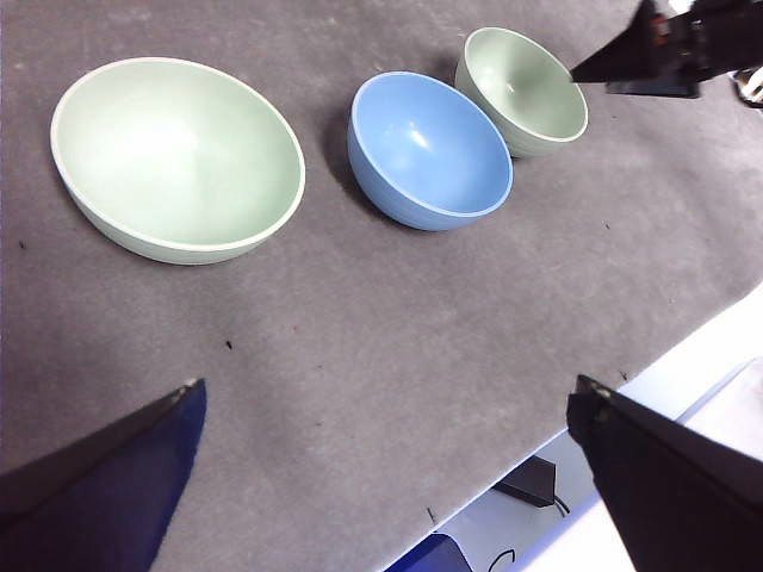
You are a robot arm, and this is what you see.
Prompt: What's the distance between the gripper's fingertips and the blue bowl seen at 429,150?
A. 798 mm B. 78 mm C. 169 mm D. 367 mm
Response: D. 367 mm

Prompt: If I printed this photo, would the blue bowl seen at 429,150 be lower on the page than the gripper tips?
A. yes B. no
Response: B. no

